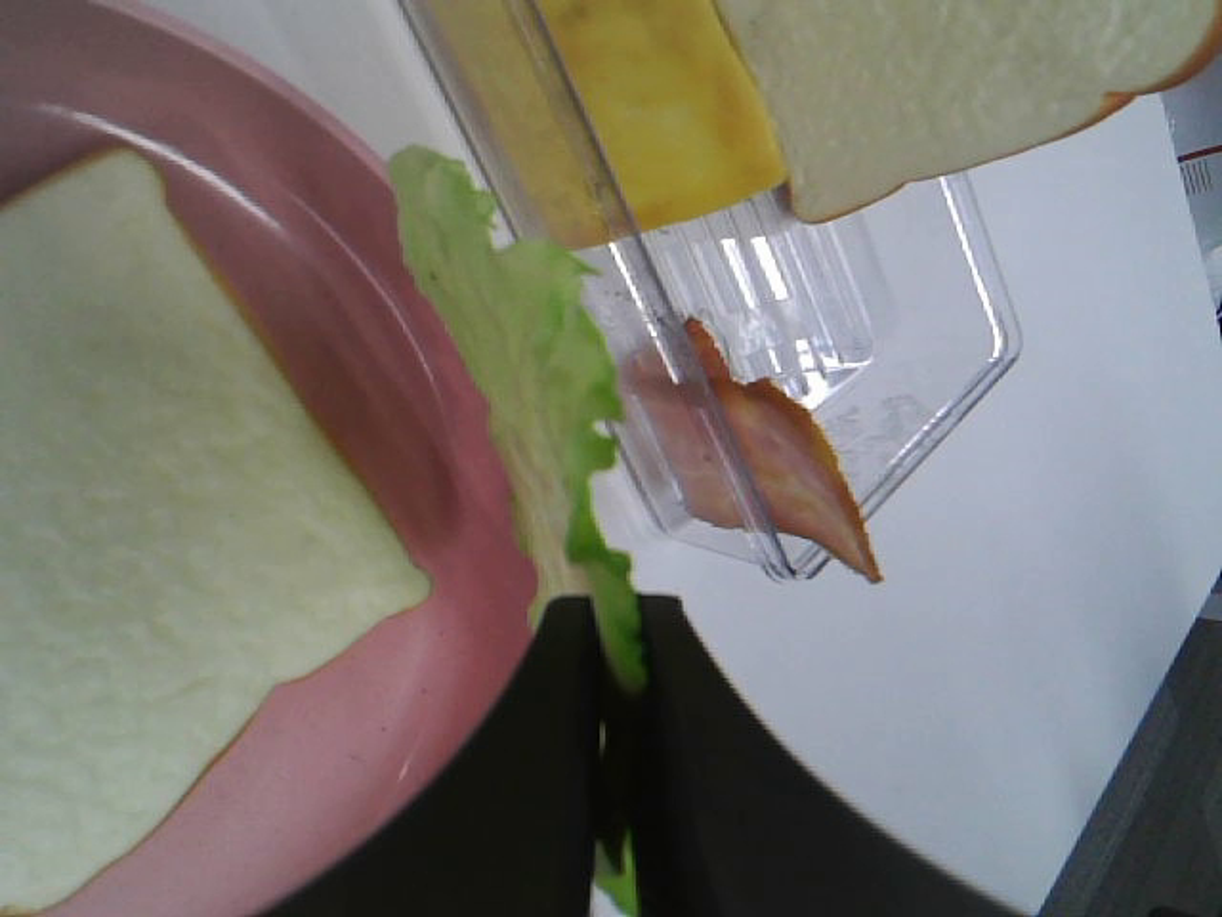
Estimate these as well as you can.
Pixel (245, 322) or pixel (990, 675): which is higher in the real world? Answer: pixel (245, 322)
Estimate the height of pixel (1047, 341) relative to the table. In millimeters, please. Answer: 0 millimeters
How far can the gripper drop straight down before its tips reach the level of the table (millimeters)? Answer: 115 millimeters
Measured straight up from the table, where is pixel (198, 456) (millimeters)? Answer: 27 millimeters
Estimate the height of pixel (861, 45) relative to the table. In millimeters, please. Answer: 51 millimeters
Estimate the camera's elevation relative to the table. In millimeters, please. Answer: 212 millimeters
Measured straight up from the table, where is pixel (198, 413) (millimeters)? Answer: 26 millimeters
